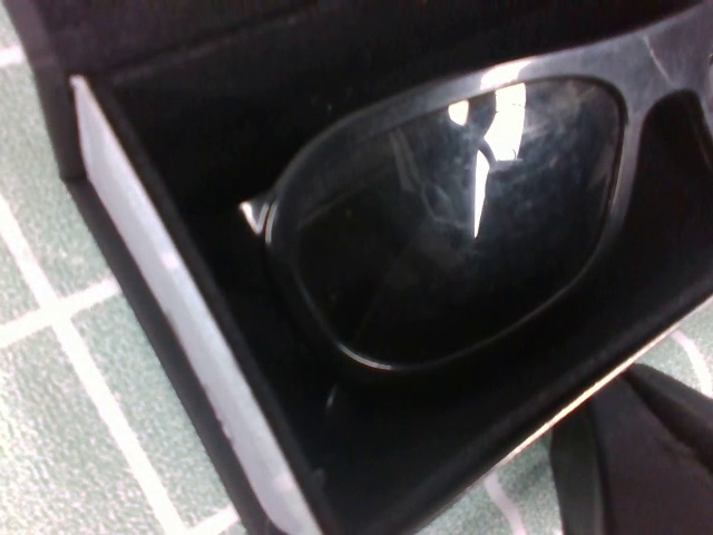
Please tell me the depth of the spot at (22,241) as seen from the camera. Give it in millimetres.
Around 112 millimetres.
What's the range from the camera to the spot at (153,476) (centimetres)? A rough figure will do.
Around 11 centimetres.
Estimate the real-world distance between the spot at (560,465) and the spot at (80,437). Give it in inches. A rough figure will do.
About 3 inches, straight-line.
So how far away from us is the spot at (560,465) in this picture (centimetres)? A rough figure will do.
I'd say 11 centimetres.
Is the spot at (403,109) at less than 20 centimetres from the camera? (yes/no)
yes
